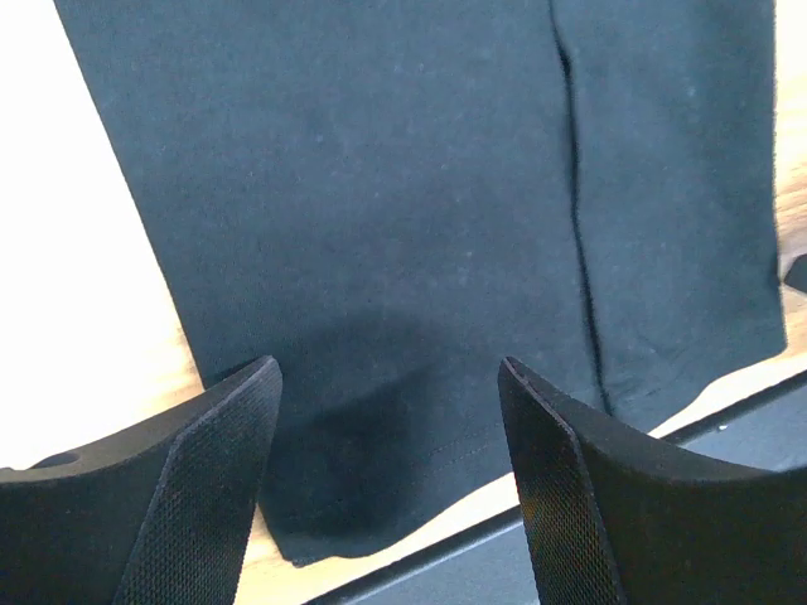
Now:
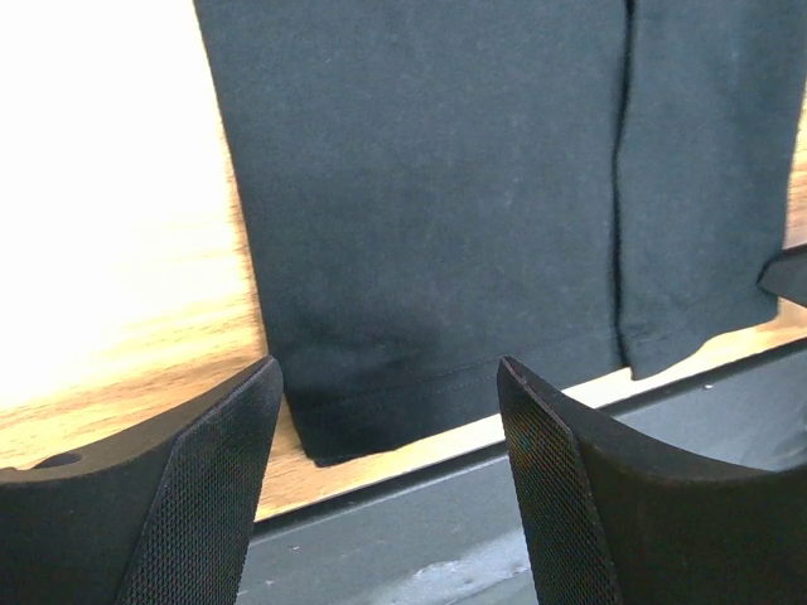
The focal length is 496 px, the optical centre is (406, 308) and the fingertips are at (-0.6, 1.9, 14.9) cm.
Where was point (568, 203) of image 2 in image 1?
[529, 268]
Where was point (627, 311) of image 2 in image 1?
[608, 370]
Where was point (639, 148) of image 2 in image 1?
[599, 201]
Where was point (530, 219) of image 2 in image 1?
[489, 291]
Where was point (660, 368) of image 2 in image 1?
[652, 426]
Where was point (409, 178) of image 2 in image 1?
[352, 270]
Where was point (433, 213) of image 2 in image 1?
[382, 301]
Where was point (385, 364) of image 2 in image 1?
[356, 460]
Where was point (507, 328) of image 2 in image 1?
[480, 403]
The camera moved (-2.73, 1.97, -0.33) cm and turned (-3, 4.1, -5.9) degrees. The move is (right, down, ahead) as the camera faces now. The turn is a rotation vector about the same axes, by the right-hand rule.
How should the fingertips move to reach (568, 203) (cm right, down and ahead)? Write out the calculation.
In image 1: (529, 268)
Lens distortion: small
With the camera's turn undone = (529, 268) rotated by (3, -4.1, 5.9) degrees = (497, 254)
Parallax in x = 497 - 568 = -71 px
Pixels from centre = 497 - 406 = 91 px
Depth = (focal length · move right - pixels from centre · move ahead) / parallax = (496 · (-2.73) - 91 · (-0.33)) / (-71) = (-1354.08 - (-30.03)) / (-71) = -1324.05 / (-71) = 18.6 cm
Right of the camera = (x - centre x) · depth / focal length = (568 - 406) · 18.6 / 496 = 6.1 cm
Down from the camera = (y - centre y) · depth / focal length = (203 - 308) · 18.6 / 496 = -3.9 cm
Offset = (right, down, depth) - fingertips = (6.1, -3.9, 18.6) - (-0.6, 1.9, 14.9) = (6.7, -5.8, 3.7) cm
If I closed now, would that point be between the fingertips? no
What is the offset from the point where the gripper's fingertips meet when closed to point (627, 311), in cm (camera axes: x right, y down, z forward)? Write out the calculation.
In image 1: (608, 370)
Lens distortion: small
With the camera's turn undone = (608, 370) rotated by (3, -4.1, 5.9) degrees = (561, 361)
Parallax in x = 561 - 627 = -66 px
Pixels from centre = 561 - 406 = 155 px
Depth = (focal length · move right - pixels from centre · move ahead) / parallax = (496 · (-2.73) - 155 · (-0.33)) / (-66) = (-1354.08 - (-51.15)) / (-66) = -1302.93 / (-66) = 19.7 cm
Right of the camera = (x - centre x) · depth / focal length = (627 - 406) · 19.7 / 496 = 8.8 cm
Down from the camera = (y - centre y) · depth / focal length = (311 - 308) · 19.7 / 496 = 0.1 cm
Offset = (right, down, depth) - fingertips = (8.8, 0.1, 19.7) - (-0.6, 1.9, 14.9) = (9.4, -1.8, 4.8) cm
If I closed now, would that point be between the fingertips? no
